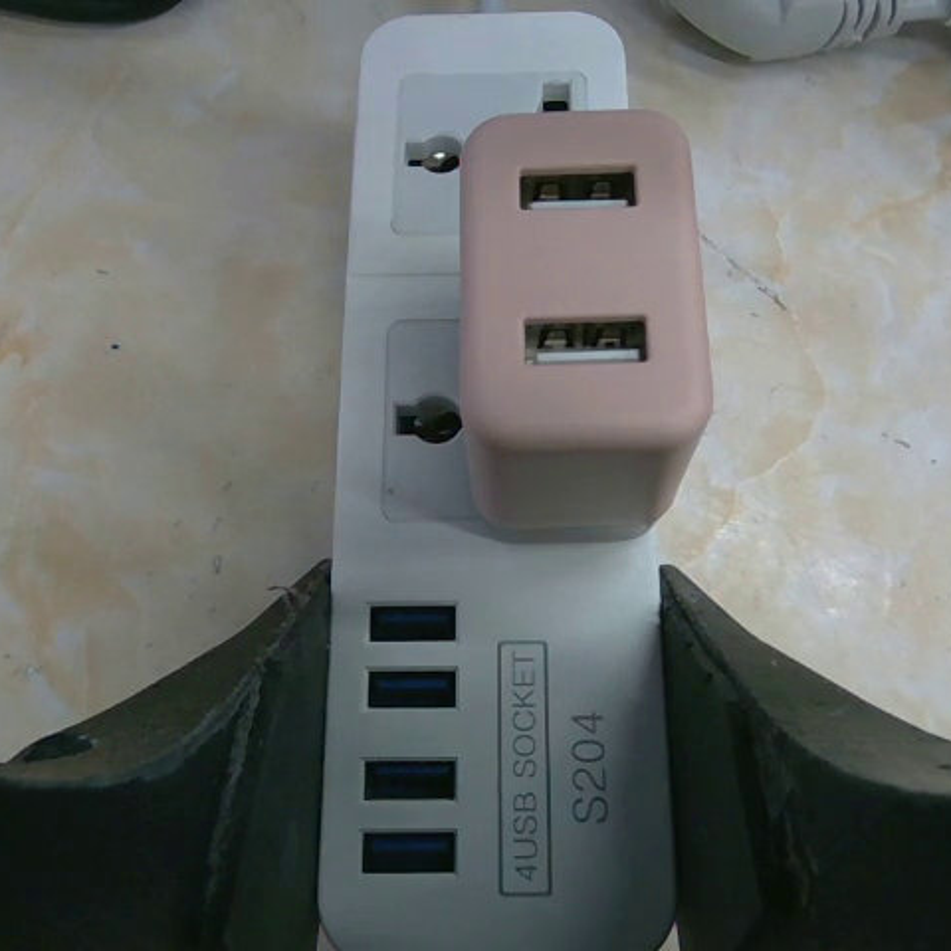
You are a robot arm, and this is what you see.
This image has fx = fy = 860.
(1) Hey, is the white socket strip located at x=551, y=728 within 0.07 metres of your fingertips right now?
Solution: yes
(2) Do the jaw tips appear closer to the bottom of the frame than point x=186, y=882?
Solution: no
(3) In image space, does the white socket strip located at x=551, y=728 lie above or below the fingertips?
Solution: below
